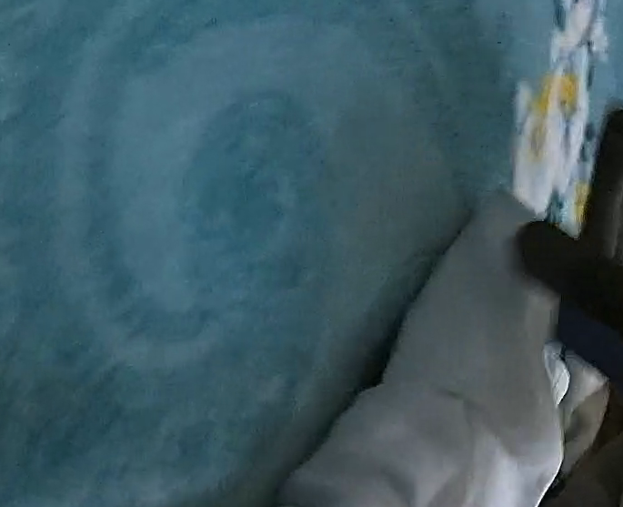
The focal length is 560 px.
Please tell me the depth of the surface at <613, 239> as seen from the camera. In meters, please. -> 0.309 m
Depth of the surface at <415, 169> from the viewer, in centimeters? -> 15.3 cm
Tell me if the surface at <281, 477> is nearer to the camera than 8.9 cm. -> No
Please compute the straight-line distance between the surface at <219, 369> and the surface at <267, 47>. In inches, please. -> 2.4 in
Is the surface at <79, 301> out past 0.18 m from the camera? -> No
